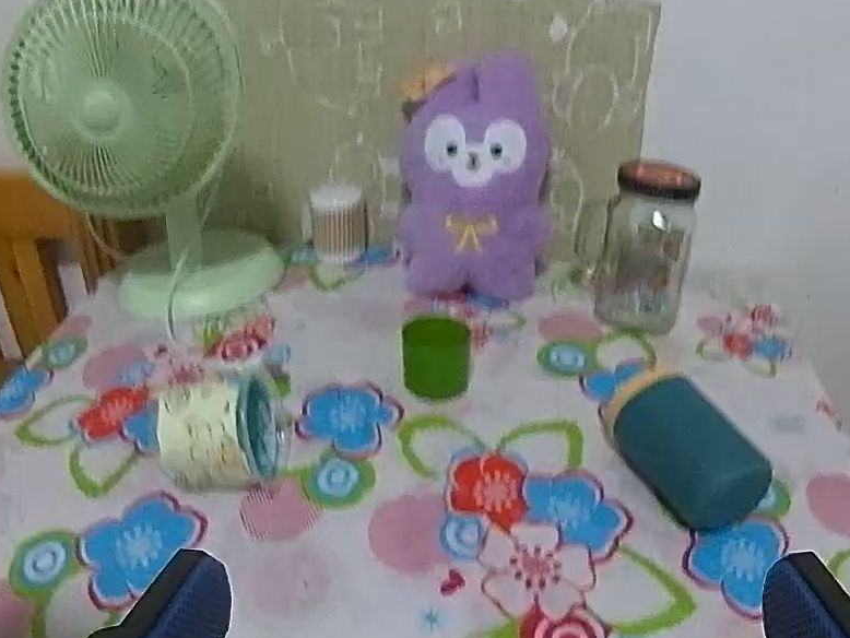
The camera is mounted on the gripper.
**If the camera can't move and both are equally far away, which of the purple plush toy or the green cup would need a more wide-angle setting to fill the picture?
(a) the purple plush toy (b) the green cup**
(a)

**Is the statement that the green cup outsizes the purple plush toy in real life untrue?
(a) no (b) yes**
(b)

